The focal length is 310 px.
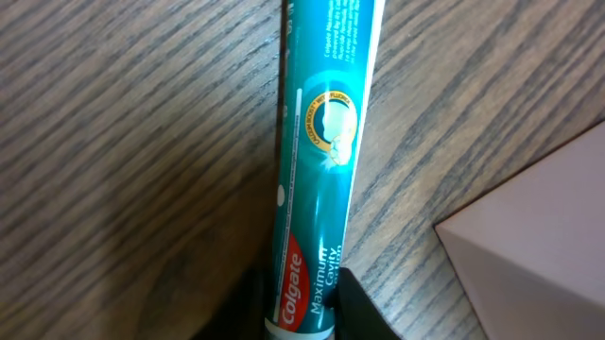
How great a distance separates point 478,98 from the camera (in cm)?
10.5

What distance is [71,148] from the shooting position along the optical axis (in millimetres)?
86

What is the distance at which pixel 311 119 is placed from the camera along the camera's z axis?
0.08 meters

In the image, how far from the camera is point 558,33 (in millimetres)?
106

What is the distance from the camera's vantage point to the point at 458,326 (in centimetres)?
11.5

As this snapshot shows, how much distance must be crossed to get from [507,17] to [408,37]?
0.04 m

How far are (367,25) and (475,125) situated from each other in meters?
0.06

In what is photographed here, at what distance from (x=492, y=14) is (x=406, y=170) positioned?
0.196ft

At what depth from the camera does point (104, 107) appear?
0.282ft

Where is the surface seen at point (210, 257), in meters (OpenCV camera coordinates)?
(-0.030, 0.027, 0.097)

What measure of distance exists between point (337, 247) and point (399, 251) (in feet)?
0.12

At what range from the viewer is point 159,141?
0.09 metres

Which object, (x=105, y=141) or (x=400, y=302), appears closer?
(x=105, y=141)

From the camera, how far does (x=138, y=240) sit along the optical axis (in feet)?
0.30

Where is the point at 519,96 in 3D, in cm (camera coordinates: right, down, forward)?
(7.6, -2.6, 10.7)

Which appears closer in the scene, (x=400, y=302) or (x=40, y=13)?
(x=40, y=13)

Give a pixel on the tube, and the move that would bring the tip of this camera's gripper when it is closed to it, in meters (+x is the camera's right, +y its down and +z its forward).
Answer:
[317, 161], offset (0.004, -0.036, -0.018)
